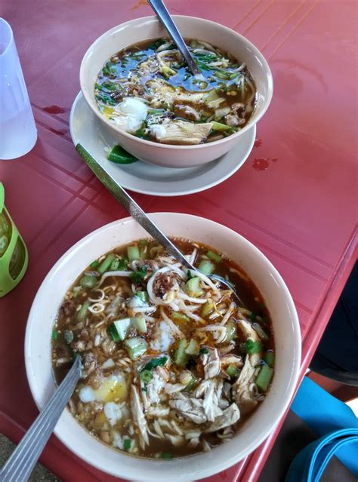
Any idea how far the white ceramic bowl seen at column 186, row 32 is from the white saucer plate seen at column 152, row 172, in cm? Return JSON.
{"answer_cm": 15.4}
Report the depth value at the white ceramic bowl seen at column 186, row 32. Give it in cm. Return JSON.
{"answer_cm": 62.8}
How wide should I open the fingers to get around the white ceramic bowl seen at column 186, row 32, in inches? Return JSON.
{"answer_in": 6.9}
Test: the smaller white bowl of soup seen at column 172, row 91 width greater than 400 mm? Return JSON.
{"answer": false}
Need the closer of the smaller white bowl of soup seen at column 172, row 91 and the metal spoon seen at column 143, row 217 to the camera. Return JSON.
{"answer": "metal spoon"}
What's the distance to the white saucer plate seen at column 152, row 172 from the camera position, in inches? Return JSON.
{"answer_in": 22.7}
